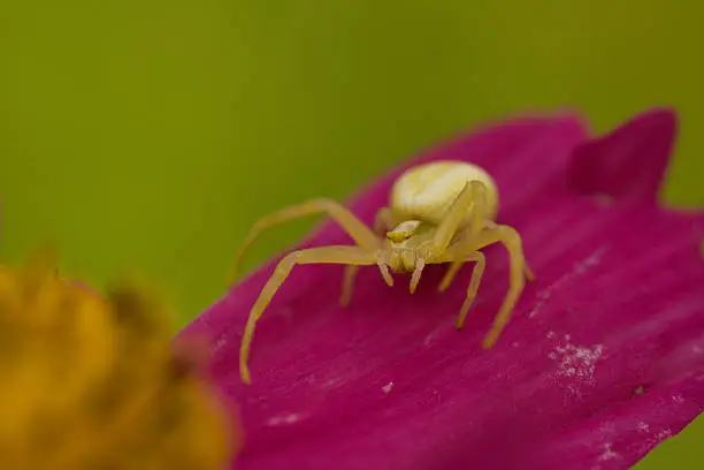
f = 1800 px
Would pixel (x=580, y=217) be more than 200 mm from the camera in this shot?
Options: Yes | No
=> No
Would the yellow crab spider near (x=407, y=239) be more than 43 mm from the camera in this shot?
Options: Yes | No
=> Yes
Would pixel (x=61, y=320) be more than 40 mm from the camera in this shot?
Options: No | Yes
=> Yes
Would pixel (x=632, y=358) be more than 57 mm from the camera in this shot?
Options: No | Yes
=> Yes
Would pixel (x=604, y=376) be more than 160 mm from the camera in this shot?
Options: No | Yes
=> No
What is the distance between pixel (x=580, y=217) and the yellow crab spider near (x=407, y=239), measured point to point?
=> 0.4 in
